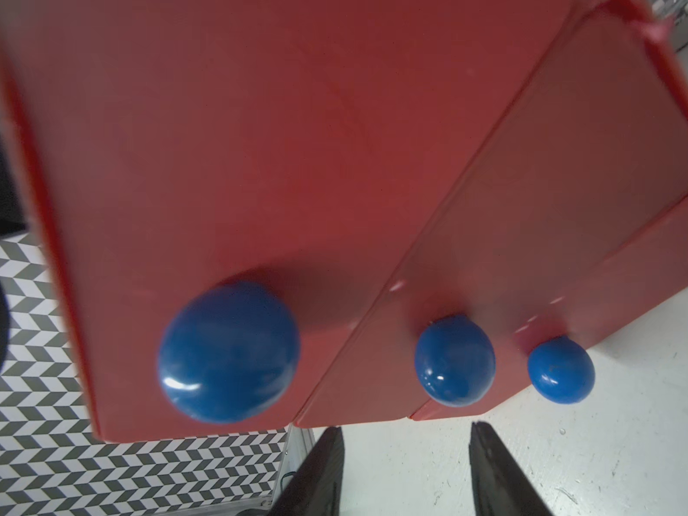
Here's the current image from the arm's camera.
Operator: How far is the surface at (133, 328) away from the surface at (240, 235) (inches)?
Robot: About 1.5 in
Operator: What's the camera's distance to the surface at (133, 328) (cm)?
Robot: About 7.7 cm
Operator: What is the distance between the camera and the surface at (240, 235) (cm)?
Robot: About 6.4 cm
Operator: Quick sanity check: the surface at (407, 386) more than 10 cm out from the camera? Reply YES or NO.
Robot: YES
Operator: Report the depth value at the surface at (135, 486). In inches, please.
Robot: About 24.2 in
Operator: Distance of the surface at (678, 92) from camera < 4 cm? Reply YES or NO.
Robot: NO
